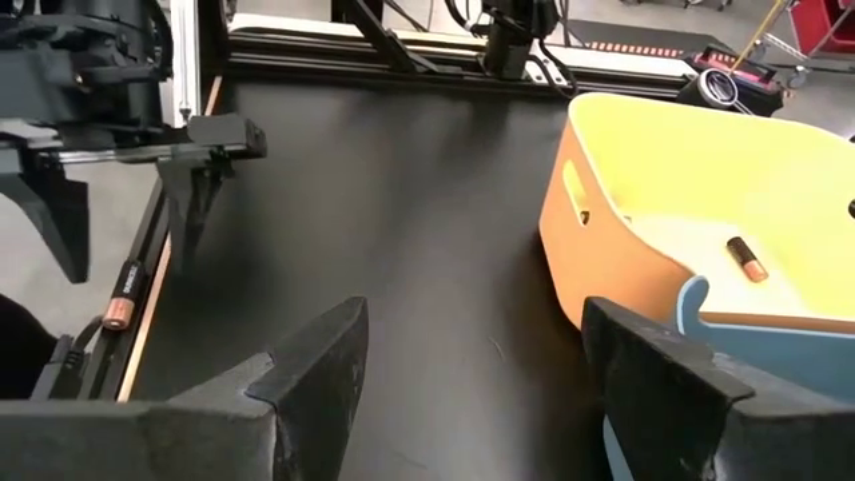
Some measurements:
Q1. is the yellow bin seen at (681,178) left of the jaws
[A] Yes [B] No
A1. [B] No

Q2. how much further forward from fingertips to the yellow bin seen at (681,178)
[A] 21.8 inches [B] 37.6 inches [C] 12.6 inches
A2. [C] 12.6 inches

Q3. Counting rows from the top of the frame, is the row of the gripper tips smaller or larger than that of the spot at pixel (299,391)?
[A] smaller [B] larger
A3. [A] smaller

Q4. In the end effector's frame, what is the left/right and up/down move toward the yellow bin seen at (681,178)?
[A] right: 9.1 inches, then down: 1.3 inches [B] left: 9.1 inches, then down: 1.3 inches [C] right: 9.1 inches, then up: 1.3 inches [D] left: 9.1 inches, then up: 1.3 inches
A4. [A] right: 9.1 inches, then down: 1.3 inches

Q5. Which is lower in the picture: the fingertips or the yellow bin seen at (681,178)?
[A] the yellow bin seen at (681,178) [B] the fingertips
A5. [B] the fingertips

